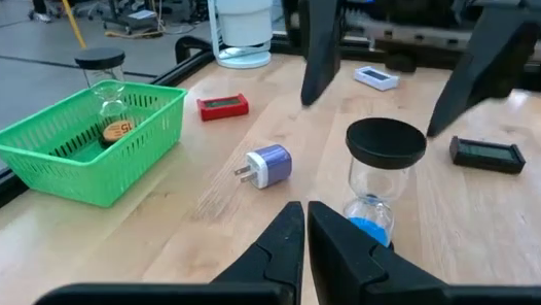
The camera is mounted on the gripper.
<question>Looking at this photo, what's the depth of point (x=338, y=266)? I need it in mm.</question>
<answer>It's roughly 73mm from the lens.</answer>
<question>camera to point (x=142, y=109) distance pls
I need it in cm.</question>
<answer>Roughly 38.0cm from the viewpoint.</answer>
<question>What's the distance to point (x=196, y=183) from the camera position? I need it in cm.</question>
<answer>Somewhere near 31.7cm.</answer>
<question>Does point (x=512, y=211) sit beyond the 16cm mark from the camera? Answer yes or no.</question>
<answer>yes</answer>
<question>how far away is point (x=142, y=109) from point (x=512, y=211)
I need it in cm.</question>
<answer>They're about 38.0cm apart.</answer>
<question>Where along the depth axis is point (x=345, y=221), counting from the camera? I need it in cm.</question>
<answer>Roughly 8.8cm from the viewpoint.</answer>
